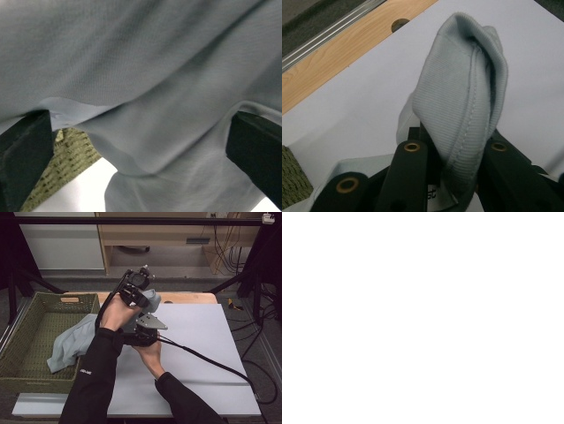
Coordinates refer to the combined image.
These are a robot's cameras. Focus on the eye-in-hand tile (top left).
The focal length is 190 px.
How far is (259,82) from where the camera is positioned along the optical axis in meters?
0.082

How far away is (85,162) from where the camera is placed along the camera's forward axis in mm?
282

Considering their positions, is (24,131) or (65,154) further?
(65,154)

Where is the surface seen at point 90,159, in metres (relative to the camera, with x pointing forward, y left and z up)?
(0.287, 0.078, -0.082)

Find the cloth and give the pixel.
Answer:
(147, 88)

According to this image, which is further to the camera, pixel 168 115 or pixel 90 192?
pixel 90 192

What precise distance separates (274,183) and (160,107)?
0.160ft

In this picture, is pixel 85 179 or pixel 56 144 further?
pixel 85 179

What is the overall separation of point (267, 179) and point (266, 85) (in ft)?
0.120

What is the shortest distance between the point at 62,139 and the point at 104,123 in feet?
0.548

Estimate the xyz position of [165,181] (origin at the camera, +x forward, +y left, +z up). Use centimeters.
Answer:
(10.4, -1.3, -4.0)

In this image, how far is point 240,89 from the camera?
8.2cm

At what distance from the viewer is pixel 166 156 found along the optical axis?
0.095 meters

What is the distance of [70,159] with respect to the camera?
25.7cm

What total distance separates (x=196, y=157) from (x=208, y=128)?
16 millimetres

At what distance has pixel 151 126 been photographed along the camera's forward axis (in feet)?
0.300

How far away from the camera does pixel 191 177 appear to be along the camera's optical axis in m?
0.100

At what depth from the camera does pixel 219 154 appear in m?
0.097
